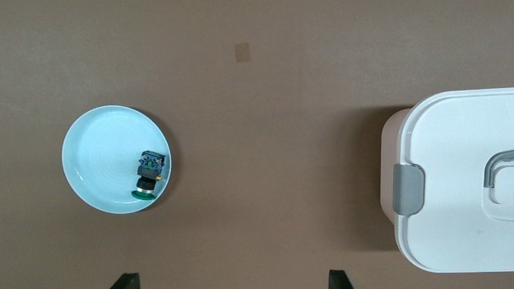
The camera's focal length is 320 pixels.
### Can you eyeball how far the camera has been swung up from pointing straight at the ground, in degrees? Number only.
7

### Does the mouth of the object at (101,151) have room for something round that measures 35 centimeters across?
nope

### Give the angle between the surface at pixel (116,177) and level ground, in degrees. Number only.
1

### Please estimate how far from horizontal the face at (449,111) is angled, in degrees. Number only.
2

